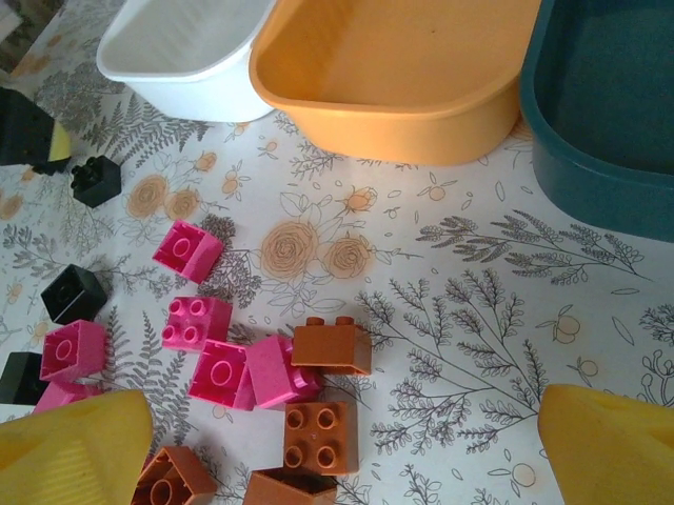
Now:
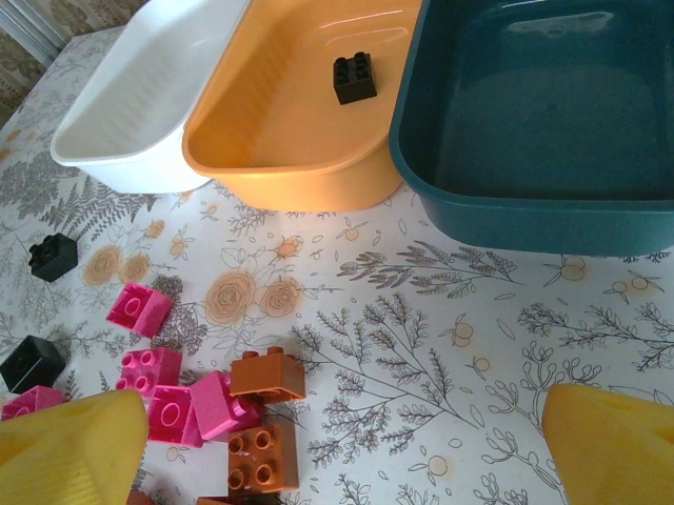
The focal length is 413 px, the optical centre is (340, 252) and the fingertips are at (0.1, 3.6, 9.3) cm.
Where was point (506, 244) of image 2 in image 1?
[634, 229]
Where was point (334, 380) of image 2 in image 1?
[406, 360]
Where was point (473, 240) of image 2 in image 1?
[592, 218]
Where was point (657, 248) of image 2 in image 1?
out of view
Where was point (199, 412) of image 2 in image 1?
[256, 378]
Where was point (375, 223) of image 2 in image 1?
[466, 183]
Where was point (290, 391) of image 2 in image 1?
[358, 368]
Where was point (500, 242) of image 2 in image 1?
[627, 225]
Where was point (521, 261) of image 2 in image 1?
[651, 251]
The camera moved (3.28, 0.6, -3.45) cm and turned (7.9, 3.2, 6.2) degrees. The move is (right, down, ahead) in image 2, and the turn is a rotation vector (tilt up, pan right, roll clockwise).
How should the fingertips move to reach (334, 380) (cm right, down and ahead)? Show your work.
Same point in image 1: (406, 360)
Lens distortion: small
Corrected for the turn = (406, 360) rotated by (-7.9, -3.2, -6.2) degrees = (400, 415)
Parallax in x = 400 − 334 = 66 px
Pixels from centre = 400 − 340 = 60 px
Depth = (focal length × move right − pixels from centre × move ahead) ÷ parallax = (413 × 3.28 − 60 × (-3.45)) ÷ 66 = (1354.64 − (-207)) ÷ 66 = 1561.64 ÷ 66 = 23.7 cm
Right of the camera = (x − centre x) × depth ÷ focal length = (334 − 340) × 23.7 ÷ 413 = -0.3 cm
Down from the camera = (y − centre y) × depth ÷ focal length = (380 − 252) × 23.7 ÷ 413 = 7.3 cm
Offset = (right, down, depth) − fingertips = (-0.3, 7.3, 23.7) − (0.1, 3.6, 9.3) = (-0.4, 3.7, 14.4) cm
Between the fingers? no
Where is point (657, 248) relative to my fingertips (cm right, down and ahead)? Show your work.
Same point in image 1: out of view, so can't triangulate
Depth ≈ 19.5 cm
Right of the camera ≈ 15.2 cm
Down from the camera ≈ -0.2 cm
Offset = (right, down, depth) − fingertips = (15.2, -0.2, 19.5) − (0.1, 3.6, 9.3) = (15.1, -3.8, 10.2) cm
Between the fingers? no
